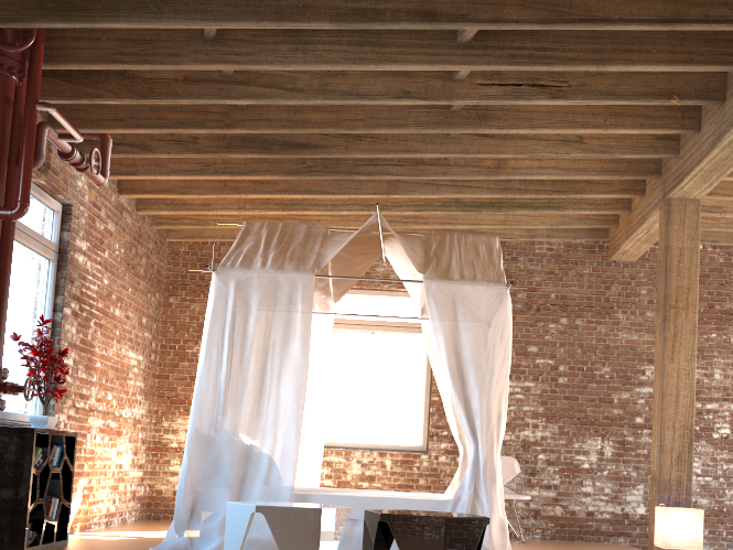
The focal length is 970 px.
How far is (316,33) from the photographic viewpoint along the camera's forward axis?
21.1 ft

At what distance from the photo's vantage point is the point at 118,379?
9.48 metres

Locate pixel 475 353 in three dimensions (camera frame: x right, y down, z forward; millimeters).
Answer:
(816, 582, 7208)

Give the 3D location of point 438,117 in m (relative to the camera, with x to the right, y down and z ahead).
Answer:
(0.54, -1.18, 7.51)

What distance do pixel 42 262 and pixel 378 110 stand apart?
2.86 meters

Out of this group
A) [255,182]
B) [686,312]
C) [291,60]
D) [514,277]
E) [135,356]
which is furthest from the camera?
[514,277]

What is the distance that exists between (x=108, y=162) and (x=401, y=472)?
4.68 metres

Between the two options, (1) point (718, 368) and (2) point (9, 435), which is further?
(1) point (718, 368)

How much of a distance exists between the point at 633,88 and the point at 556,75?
548 mm

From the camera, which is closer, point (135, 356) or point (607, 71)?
point (607, 71)

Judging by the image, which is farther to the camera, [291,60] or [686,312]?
[686,312]

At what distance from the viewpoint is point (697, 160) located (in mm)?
7446

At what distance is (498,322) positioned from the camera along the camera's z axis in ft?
23.8

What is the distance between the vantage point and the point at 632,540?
33.5ft

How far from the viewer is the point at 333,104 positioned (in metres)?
7.02

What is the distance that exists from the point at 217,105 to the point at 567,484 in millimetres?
5600

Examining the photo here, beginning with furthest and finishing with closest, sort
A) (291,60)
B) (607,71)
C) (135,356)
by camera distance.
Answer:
(135,356) → (607,71) → (291,60)

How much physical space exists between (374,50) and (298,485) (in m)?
4.24

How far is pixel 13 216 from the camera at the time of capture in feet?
19.8

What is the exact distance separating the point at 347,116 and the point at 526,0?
2.10 metres

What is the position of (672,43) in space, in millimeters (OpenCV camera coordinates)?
(1958, -1476, 6310)

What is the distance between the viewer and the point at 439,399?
34.9 ft

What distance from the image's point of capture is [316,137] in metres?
8.14
